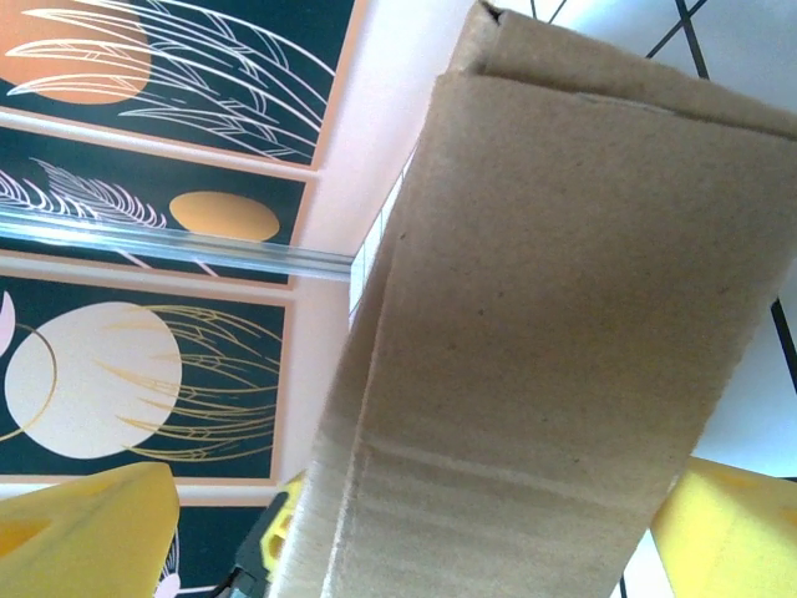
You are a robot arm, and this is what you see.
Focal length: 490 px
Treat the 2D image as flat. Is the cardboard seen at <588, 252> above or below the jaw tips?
above
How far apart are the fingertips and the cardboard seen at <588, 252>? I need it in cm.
~5.4 centimeters
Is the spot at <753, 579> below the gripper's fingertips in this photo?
yes
